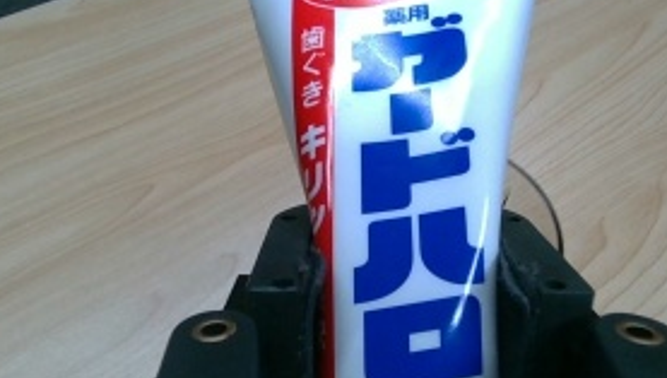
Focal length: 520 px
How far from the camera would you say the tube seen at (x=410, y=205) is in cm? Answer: About 8.3 cm
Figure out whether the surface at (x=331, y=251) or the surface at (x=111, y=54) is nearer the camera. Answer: The surface at (x=331, y=251)
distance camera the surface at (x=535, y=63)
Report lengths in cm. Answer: About 35.9 cm
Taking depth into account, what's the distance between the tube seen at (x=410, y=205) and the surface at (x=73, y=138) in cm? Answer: About 28.0 cm
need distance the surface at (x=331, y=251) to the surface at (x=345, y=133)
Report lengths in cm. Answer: About 1.9 cm
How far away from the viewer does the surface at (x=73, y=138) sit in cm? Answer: About 30.8 cm
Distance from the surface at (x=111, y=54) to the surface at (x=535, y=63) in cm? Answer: About 28.1 cm
